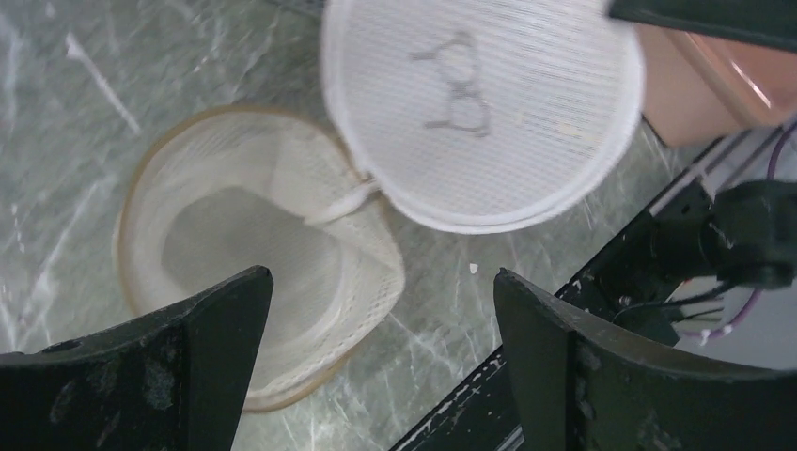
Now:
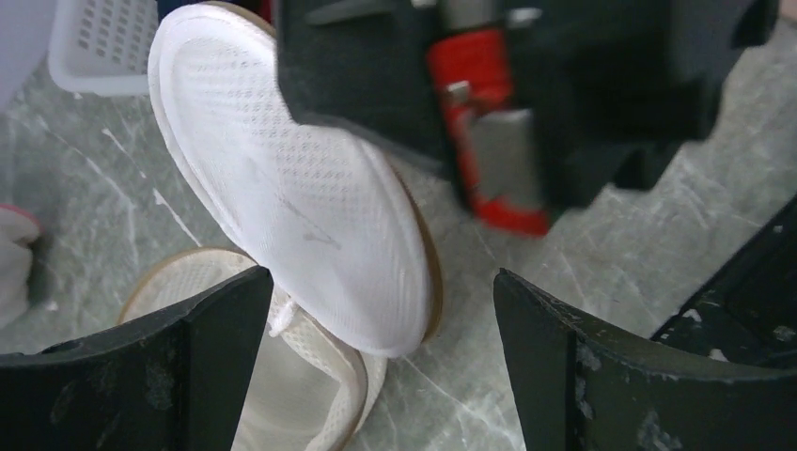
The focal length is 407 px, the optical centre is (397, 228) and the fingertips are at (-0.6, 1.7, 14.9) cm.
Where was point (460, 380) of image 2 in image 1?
[416, 314]
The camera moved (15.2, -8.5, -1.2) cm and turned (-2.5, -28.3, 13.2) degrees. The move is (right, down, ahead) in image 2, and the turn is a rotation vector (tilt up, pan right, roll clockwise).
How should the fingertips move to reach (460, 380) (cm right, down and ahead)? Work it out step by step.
In image 1: (416, 314)
Lens distortion: small
Corrected for the turn = (416, 314) rotated by (2.5, 28.3, -13.2) degrees = (660, 275)
Shift in x = 660 − 460 = 200 px
Pixels from centre = 660 − 397 = 263 px
Depth = (focal length × move right − pixels from centre × move ahead) / shift = (407 × 15.2 − 263 × (-1.2)) / 200 = (6186.4 − (-315.6)) / 200 = 6502 / 200 = 32.5 cm
Right of the camera = (x − centre x) × depth / focal length = (460 − 397) × 32.5 / 407 = 5.0 cm
Down from the camera = (y − centre y) × depth / focal length = (380 − 228) × 32.5 / 407 = 12.1 cm
Offset = (right, down, depth) − fingertips = (5.0, 12.1, 32.5) − (-0.6, 1.7, 14.9) = (5.6, 10.4, 17.6) cm
If I closed now, would that point be between the fingertips? no
